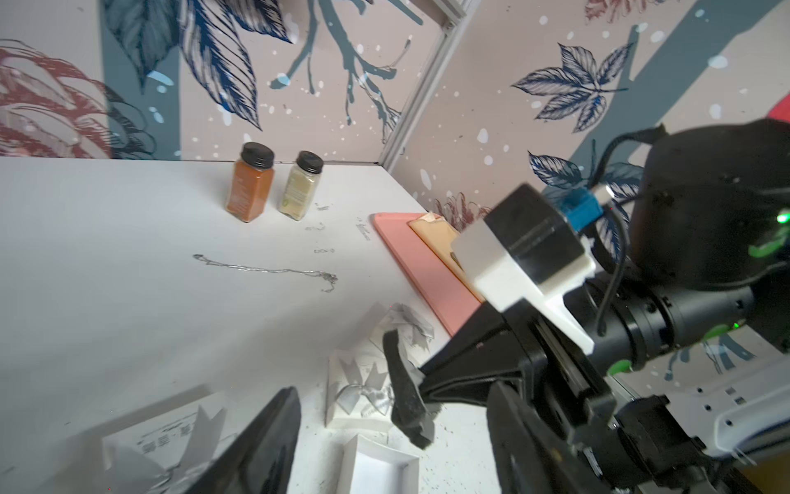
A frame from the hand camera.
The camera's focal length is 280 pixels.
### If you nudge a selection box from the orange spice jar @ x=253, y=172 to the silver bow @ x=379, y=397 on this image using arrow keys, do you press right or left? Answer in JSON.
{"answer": "right"}

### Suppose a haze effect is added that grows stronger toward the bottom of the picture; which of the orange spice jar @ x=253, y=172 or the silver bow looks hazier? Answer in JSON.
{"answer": "the silver bow"}

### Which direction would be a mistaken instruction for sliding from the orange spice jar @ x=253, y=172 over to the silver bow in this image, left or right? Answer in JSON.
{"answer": "left"}

